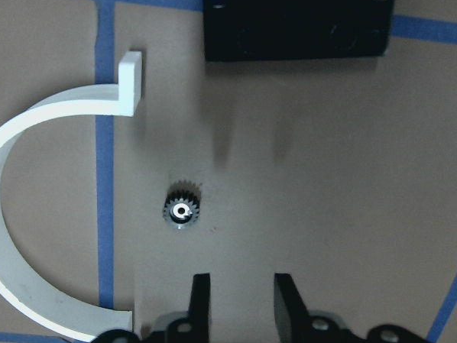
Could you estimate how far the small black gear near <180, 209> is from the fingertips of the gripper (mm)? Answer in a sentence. The small black gear near <180, 209> lies roughly 67 mm from the fingertips.
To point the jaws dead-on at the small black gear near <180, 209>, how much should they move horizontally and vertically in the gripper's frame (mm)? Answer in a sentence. The sideways and vertical offset from the gripper's axis to the small black gear near <180, 209> is 33 mm left and 28 mm up.
